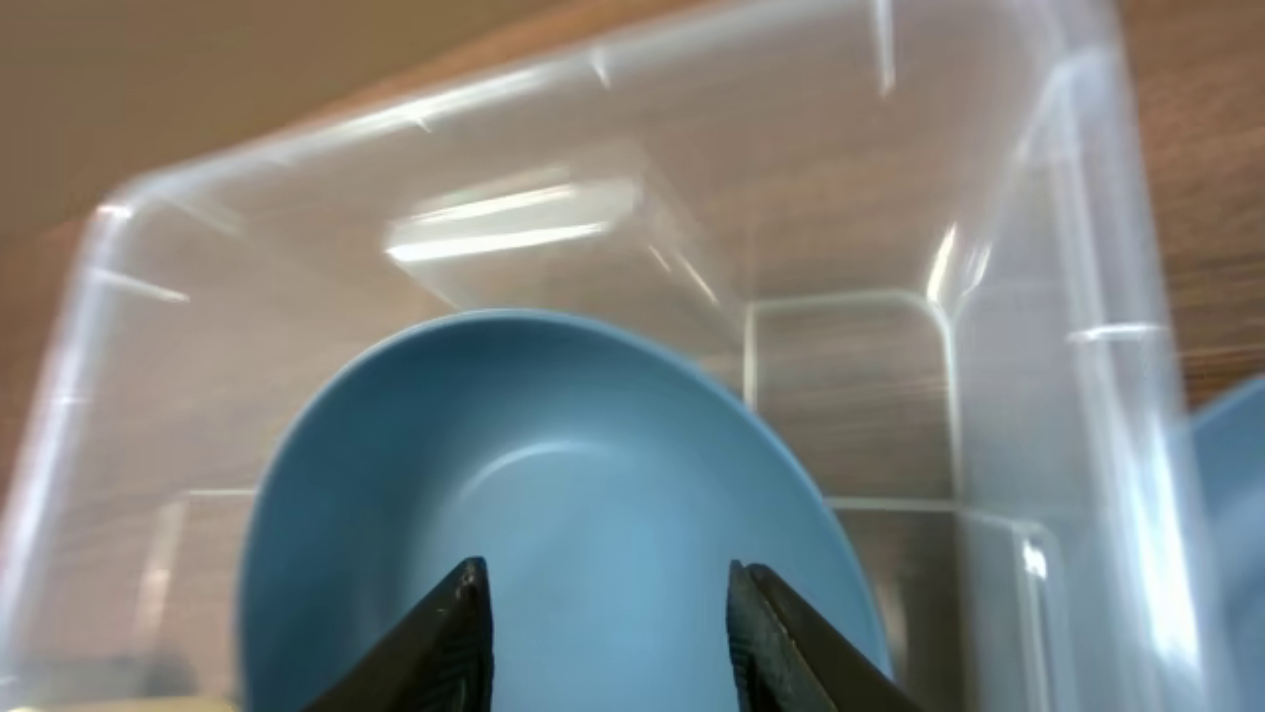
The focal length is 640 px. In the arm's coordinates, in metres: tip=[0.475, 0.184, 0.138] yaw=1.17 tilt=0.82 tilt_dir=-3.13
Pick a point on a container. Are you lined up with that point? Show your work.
Container: pixel (811, 184)
Spot straight below the gripper: (790, 572)
Gap right in the picture ≈ 0.026 m
Gap up in the picture ≈ 0.100 m
Picture right, in the arm's axes = (cos(yaw), sin(yaw)) = (cos(1.17), sin(1.17)) = (0.390, 0.921)
Picture up, in the arm's axes = (-sin(yaw), cos(yaw)) = (-0.921, 0.390)
Move = gap right × picture right + gap up × picture up = 0.026 × (0.390, 0.921) + 0.100 × (-0.921, 0.390) = (-0.082, 0.063) m
New position = tip + move = (0.475, 0.184) + (-0.082, 0.063) = (0.393, 0.247) m
Length of the move = √((-0.082)² + 0.063²) = 0.103 m
Lined up (within 0.02 m)? 0.103 ≥ 0.02, so no
